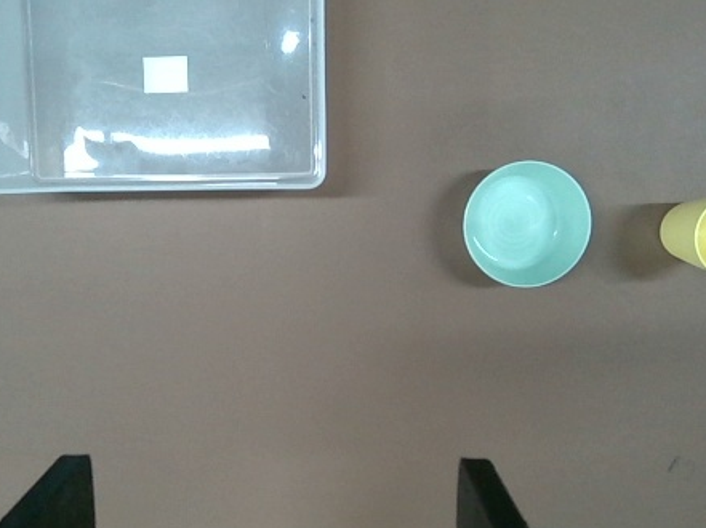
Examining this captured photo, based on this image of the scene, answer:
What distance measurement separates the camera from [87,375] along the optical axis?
2.114 feet

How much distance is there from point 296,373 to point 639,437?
1.193ft

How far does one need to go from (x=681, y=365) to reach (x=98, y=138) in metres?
0.643

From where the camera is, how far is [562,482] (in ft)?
2.188

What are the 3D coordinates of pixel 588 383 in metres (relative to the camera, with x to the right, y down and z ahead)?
(0.243, 0.123, 0.657)

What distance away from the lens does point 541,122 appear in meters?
0.628

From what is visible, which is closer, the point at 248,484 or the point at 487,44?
the point at 487,44

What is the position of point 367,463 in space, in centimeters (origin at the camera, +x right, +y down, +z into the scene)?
(1.5, 21.1, 66.0)

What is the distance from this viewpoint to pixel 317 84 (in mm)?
555

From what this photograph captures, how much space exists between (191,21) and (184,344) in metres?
0.330

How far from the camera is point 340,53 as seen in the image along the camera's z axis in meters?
0.615

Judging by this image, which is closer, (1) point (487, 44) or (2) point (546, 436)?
(1) point (487, 44)

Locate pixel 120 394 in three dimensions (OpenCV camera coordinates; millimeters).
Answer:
(-248, 139, 647)

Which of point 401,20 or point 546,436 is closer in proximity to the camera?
point 401,20

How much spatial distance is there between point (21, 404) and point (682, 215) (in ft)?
2.291

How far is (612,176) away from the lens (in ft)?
2.086

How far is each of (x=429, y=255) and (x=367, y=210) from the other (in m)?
0.078

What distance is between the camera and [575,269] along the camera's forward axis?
645mm

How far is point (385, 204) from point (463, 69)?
15.3cm

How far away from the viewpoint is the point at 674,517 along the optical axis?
673 mm

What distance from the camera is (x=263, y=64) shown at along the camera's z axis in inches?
24.18
